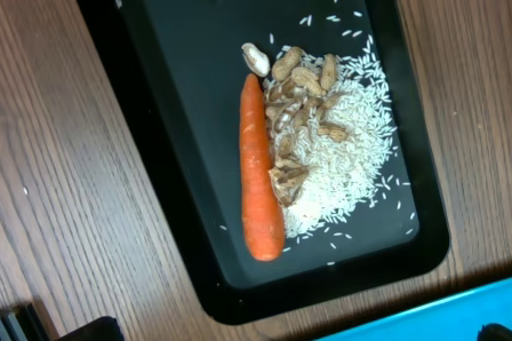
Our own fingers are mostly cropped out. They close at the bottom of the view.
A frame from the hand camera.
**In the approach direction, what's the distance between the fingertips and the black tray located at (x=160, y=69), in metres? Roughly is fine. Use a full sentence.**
To be level with the black tray located at (x=160, y=69), the gripper must still advance 0.22 metres.

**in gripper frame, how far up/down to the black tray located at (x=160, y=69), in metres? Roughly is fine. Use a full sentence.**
The up/down offset of the black tray located at (x=160, y=69) from the tool axis, in gripper coordinates, is 0.04 metres up.

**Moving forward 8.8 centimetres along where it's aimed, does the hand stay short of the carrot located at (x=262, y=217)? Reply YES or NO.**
YES

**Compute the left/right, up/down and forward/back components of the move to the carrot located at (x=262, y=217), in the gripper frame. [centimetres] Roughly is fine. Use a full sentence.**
In the end effector's own frame, reaching the carrot located at (x=262, y=217) takes a move of 3 centimetres left, 5 centimetres down and 17 centimetres forward.

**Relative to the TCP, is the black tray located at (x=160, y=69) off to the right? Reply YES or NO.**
NO

